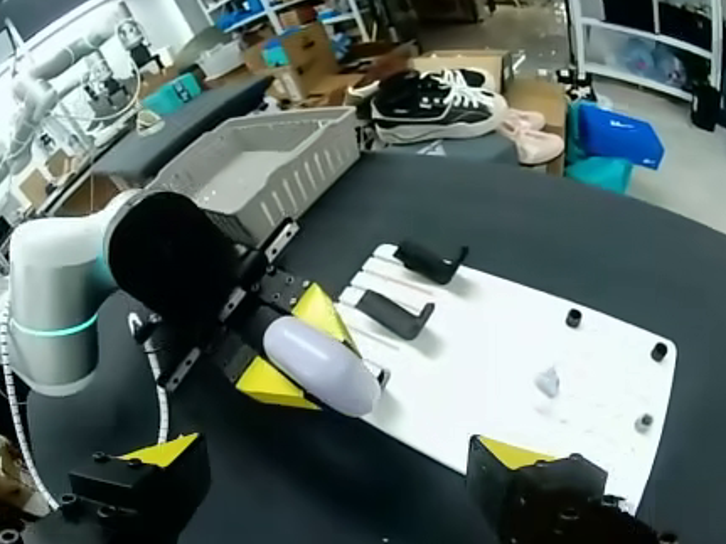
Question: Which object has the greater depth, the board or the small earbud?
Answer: the board

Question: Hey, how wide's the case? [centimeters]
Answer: 2.4 cm

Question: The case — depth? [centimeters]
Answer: 13.5 cm

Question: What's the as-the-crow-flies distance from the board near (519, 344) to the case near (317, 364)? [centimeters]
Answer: 18.1 cm

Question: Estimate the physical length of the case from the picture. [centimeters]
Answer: 5.5 cm

